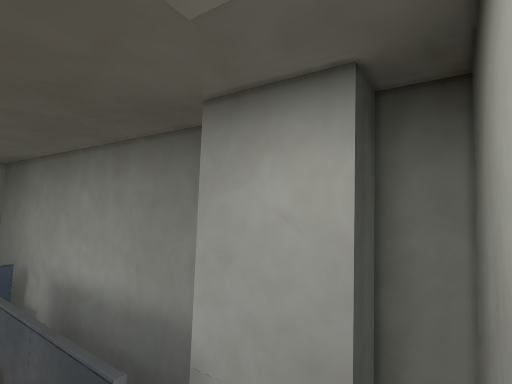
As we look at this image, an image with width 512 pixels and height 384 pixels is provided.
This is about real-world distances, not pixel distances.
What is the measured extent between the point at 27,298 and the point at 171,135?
9.535 ft

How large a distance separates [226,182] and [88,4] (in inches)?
33.72

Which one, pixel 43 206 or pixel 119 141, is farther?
pixel 43 206

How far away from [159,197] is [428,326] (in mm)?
1862

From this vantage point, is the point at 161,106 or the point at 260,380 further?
the point at 161,106

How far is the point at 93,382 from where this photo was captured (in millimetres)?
1234

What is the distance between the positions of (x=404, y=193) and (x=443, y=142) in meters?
0.26

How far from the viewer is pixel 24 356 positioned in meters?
1.68

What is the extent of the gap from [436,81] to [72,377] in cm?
209.3

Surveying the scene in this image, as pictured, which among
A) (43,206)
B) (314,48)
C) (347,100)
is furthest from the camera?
(43,206)

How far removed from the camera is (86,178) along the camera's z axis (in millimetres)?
2911

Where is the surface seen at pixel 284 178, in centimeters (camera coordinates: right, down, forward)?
(12.4, -5.9, 128.6)

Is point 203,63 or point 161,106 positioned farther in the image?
point 161,106

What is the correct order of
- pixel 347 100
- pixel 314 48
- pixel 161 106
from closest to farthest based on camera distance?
pixel 314 48 < pixel 347 100 < pixel 161 106

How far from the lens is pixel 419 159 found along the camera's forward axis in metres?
1.29

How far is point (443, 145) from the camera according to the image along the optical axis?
1246mm

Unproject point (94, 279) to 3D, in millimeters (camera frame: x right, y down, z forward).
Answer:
(-1470, 796, 2680)

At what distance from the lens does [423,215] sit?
4.154 ft

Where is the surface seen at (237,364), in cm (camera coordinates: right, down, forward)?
(-8.4, 78.7, 134.3)

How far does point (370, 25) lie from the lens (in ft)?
3.07

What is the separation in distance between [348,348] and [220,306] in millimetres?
618

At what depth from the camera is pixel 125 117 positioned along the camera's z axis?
6.409 feet

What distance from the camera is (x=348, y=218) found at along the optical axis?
1.12 m
